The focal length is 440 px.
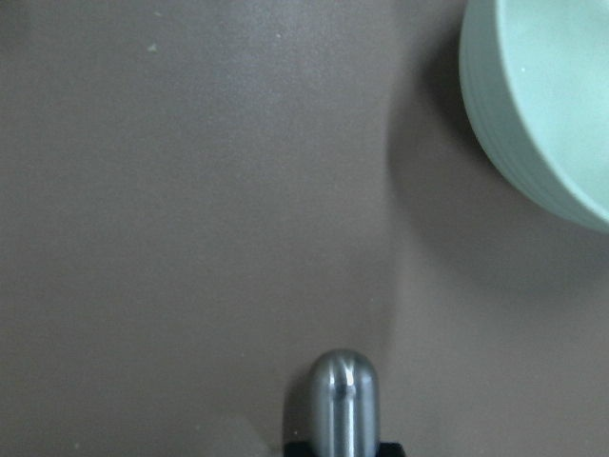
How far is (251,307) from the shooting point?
0.539 ft

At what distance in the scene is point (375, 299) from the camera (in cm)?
17.5

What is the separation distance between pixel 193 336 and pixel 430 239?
0.101 metres

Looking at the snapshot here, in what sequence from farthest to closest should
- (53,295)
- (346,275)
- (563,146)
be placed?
1. (563,146)
2. (346,275)
3. (53,295)

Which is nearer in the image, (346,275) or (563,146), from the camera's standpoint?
(346,275)

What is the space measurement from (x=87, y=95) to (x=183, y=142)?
0.118 ft

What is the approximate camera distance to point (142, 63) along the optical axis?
15.8 centimetres

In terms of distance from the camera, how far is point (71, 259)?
0.151m

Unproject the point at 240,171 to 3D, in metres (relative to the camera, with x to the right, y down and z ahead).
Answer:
(-0.025, -0.021, 0.165)

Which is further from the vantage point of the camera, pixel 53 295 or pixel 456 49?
pixel 456 49

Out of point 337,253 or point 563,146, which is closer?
point 337,253

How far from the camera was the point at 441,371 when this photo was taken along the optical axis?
181 millimetres

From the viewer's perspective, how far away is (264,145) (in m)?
0.167

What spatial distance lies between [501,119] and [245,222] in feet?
0.305

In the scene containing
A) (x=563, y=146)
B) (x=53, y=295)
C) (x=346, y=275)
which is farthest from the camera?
(x=563, y=146)

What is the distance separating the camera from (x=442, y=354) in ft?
0.594

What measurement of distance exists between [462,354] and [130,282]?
5.29 inches

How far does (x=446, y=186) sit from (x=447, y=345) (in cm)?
6.6

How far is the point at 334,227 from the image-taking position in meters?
0.173

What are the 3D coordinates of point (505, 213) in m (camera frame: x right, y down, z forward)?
(0.086, -0.006, 0.190)

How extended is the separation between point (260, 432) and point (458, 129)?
0.145m

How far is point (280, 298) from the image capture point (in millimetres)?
167

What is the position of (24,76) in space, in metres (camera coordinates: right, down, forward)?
(-0.096, -0.051, 0.150)
